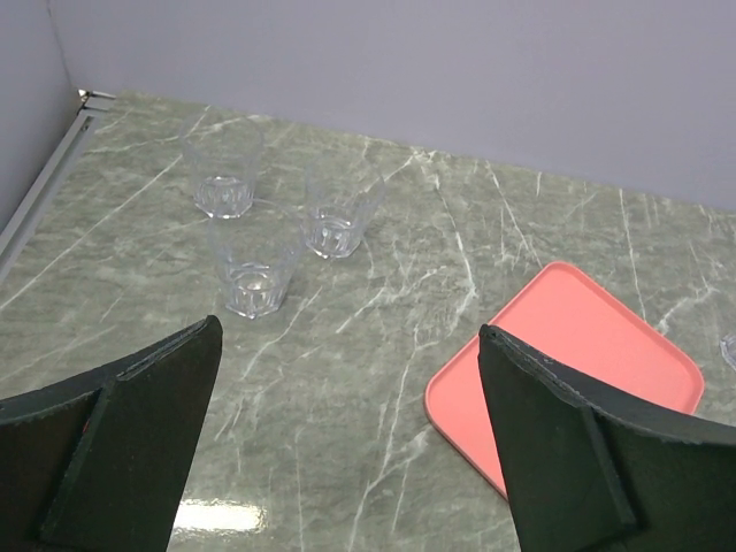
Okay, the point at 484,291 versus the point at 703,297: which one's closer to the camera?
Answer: the point at 484,291
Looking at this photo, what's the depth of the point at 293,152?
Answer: approx. 605 millimetres
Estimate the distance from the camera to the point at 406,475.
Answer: approx. 386 millimetres
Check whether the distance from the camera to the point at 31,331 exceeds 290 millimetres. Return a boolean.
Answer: true
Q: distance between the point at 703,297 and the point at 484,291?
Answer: approx. 345 millimetres
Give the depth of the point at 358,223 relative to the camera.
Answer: approx. 550 millimetres
